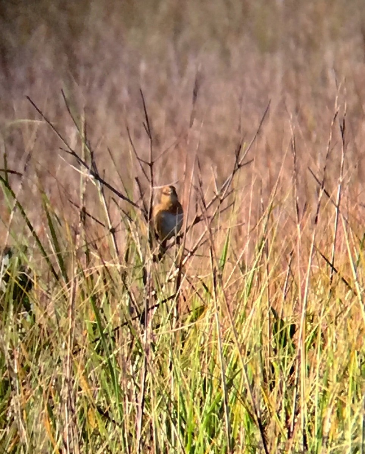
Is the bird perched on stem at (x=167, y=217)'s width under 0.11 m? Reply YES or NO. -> YES.
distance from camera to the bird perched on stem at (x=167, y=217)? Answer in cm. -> 138.5 cm.
